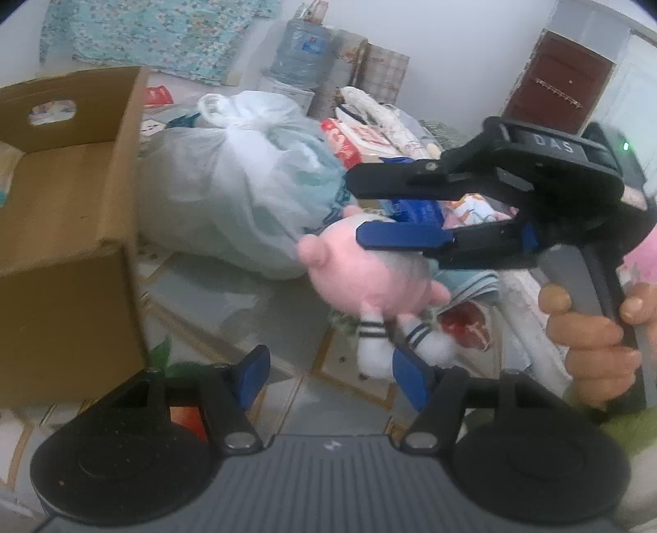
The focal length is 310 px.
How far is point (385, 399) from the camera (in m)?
0.219
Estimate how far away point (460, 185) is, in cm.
12.2
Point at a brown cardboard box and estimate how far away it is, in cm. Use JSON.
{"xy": [72, 339], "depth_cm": 9.9}
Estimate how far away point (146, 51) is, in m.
1.123
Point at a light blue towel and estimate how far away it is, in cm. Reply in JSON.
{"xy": [192, 39], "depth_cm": 119.6}
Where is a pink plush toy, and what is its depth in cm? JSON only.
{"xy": [370, 285], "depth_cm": 16.9}
